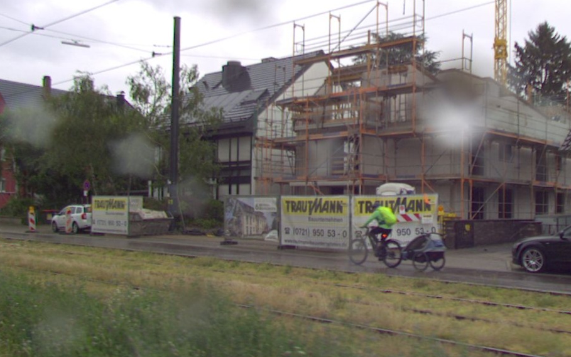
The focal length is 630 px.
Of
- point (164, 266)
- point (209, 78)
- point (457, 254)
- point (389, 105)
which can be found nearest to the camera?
point (457, 254)

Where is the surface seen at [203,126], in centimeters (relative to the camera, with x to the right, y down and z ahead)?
(-504, -312, 3996)

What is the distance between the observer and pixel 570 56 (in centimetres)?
6322

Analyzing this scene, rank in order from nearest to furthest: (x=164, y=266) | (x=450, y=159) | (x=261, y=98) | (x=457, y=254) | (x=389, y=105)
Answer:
(x=457, y=254) < (x=164, y=266) < (x=450, y=159) < (x=389, y=105) < (x=261, y=98)

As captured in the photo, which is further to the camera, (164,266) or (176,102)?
(176,102)

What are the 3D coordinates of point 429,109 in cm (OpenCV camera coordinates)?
(679, -312, 2884)

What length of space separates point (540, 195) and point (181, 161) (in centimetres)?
2089

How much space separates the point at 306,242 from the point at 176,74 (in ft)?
50.4

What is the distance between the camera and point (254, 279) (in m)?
12.8

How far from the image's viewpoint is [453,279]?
42.5 feet

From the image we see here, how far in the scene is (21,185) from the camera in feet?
169

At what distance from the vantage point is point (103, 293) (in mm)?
10752

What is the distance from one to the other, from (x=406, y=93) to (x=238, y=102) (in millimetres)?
14649

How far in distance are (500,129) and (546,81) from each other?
44535 millimetres

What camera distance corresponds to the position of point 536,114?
3643cm

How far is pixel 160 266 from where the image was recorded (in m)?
15.6

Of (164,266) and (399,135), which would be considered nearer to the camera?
(164,266)

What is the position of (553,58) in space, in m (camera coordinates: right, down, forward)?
(28.97, -12.65, 65.27)

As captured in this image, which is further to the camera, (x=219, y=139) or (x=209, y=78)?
(x=209, y=78)

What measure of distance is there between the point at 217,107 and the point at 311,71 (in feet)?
25.9

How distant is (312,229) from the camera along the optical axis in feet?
71.5

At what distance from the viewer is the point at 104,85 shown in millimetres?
42208

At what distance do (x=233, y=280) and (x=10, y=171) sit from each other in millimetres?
46944
